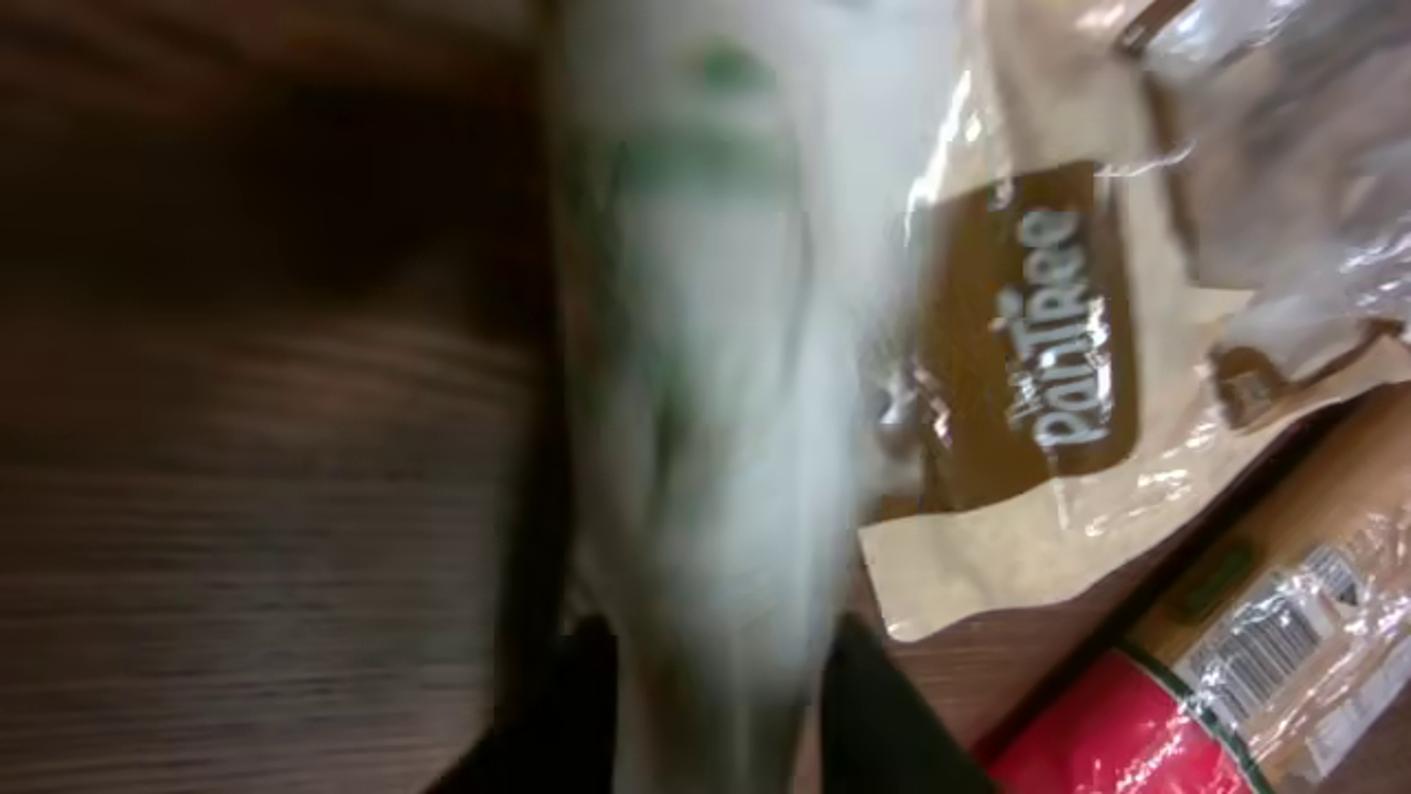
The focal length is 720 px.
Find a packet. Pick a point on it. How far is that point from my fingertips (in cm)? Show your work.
Where the fingertips would meet: at (701, 653), depth ≈ 9.5 cm
Packet: at (1226, 706), depth ≈ 20.1 cm
Ahead = object depth - fingertip depth = 20.1 - 9.5 = 10.6 cm
Right of the fingertips ≈ 14.8 cm
Down from the fingertips ≈ 5.4 cm
Total distance = √(ahead² + right² + down²) = √(10.6² + 14.8² + 5.4²) = 19.0 cm
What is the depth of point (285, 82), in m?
0.11
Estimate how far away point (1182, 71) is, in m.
0.14
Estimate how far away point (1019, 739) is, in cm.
21.6
